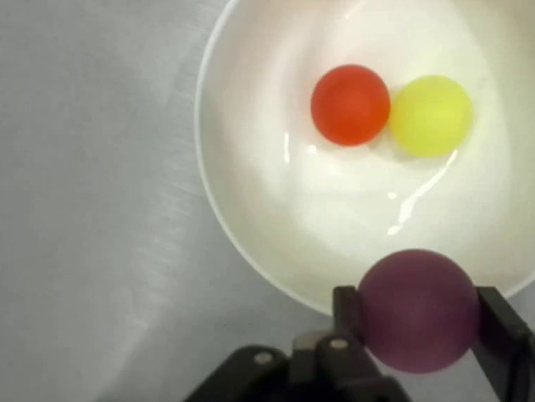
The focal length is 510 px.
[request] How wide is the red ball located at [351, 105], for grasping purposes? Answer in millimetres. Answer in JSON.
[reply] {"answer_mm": 37}
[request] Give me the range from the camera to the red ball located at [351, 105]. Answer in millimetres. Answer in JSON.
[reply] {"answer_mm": 240}
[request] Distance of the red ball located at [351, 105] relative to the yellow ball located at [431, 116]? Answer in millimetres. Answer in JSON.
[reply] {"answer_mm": 37}
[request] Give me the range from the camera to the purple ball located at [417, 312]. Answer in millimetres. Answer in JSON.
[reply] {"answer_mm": 145}
